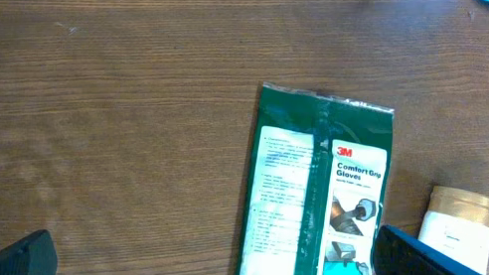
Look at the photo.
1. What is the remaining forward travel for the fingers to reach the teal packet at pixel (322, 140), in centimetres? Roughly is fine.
21 cm.
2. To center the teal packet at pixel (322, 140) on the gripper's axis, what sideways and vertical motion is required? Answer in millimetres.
104 mm right; 74 mm down.
